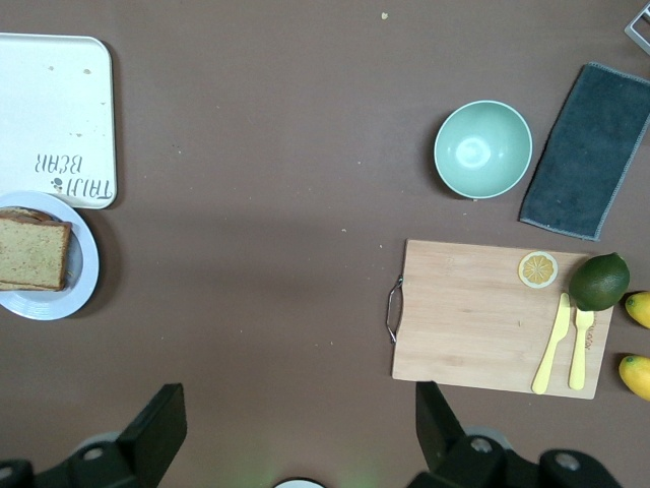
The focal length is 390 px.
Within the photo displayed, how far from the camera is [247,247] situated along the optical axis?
0.65m

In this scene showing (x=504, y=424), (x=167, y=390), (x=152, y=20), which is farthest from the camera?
(x=504, y=424)

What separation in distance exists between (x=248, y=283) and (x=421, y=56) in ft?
1.45

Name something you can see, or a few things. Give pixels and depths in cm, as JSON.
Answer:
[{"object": "board", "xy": [476, 316], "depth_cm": 62.2}]

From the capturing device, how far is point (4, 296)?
67.1 cm

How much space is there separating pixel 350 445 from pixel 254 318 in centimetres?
28.5

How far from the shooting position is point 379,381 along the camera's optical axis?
66.7cm

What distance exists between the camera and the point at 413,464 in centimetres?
68.9

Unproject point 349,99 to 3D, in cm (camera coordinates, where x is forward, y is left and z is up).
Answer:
(59.3, -3.4, 22.1)

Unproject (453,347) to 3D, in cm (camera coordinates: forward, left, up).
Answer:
(63.5, -20.4, -16.5)

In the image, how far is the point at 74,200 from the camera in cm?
65.6

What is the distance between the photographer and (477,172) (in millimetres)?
583

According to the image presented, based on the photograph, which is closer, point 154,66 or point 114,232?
point 154,66

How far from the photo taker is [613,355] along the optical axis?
626 millimetres

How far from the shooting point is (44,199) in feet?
2.07

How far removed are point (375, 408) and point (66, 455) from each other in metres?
0.60

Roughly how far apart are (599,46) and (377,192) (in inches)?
14.71

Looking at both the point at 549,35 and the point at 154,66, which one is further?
the point at 154,66
